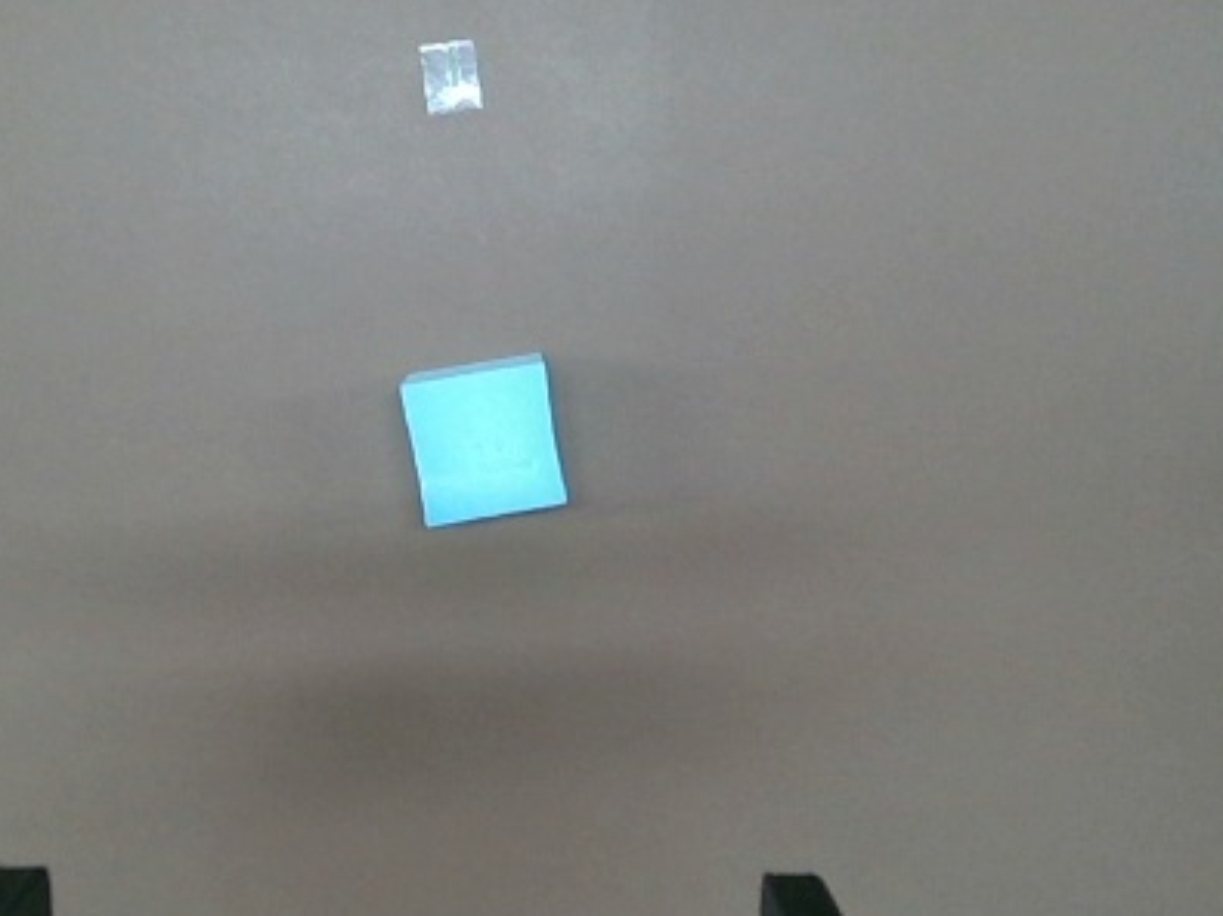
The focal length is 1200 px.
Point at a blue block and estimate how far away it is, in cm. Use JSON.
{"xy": [481, 416], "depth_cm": 49.3}
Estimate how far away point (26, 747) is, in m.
0.570
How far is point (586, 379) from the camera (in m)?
0.547
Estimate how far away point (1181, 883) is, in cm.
58.4
